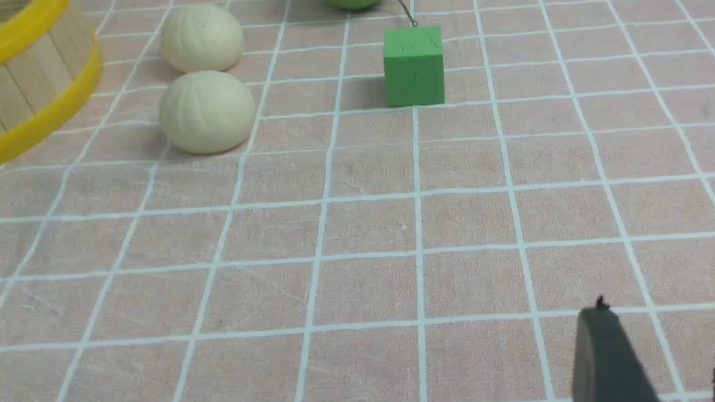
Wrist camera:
check: width of the green cube at (413, 45) < 2 centimetres? Reply YES or NO.
=> NO
From the camera, how far is the green cube at (413, 45)?
=> 37.4 centimetres
